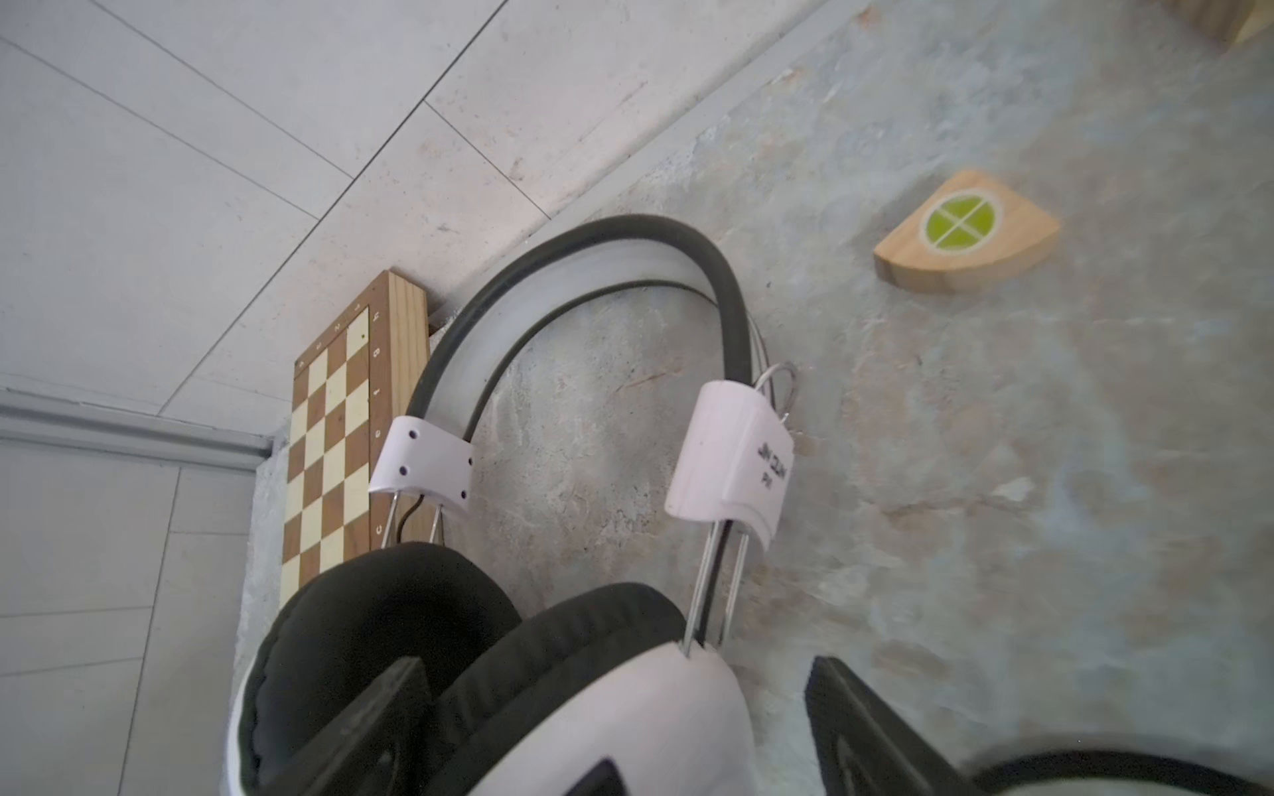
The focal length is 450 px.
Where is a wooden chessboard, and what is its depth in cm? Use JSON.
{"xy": [360, 366], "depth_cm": 27.6}
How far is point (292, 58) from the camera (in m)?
0.19
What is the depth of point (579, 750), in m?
0.08
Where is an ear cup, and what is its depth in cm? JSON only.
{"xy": [541, 651], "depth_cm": 9.3}
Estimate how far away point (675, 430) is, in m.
0.18
